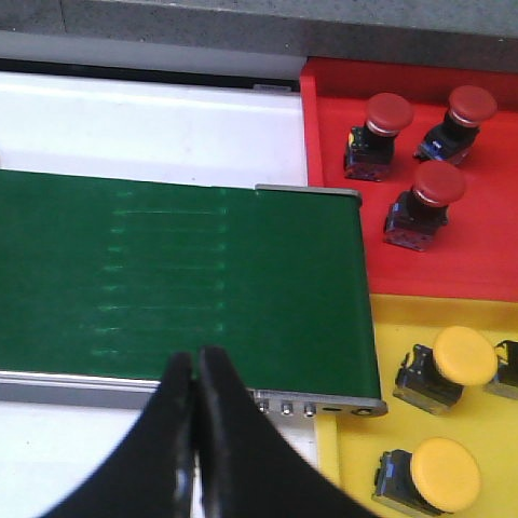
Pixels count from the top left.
Question: If the red tray at (485, 256) were pushed a little toward the right edge of the frame, would it get farther from the centre?
Answer: yes

Question: Would the red tray at (485, 256) have to move rightward in the picture to reach its centre?
Answer: no

